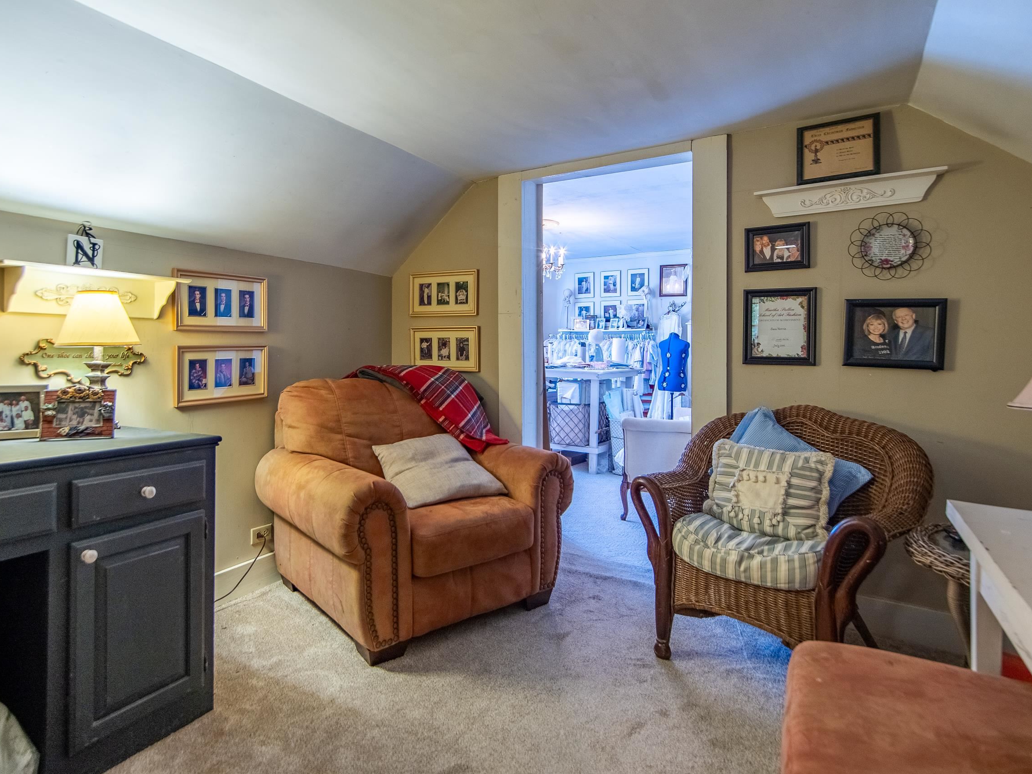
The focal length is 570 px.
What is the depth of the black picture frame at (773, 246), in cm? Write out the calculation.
Opposite edges: (744, 247), (810, 248)
True size ≈ 29.9 cm
Apparent size = √((810 - 744)² + (248 - 247)²) = 66 px
Depth = focal length × true size / apparent size = 570 × 29.9 / 66 = 258.2 cm
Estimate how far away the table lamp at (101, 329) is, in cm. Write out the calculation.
Opposite edges: (81, 290), (105, 387)
True size ≈ 35.0 cm
Apparent size = √((105 - 81)² + (387 - 290)²) = 100 px
Depth = focal length × true size / apparent size = 570 × 35.0 / 100 = 199.5 cm
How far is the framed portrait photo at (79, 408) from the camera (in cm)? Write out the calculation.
Opposite edges: (40, 426), (119, 426)
True size ≈ 25.2 cm
Apparent size = 119 - 40 = 79 px
Depth = focal length × true size / apparent size = 570 × 25.2 / 79 = 181.8 cm
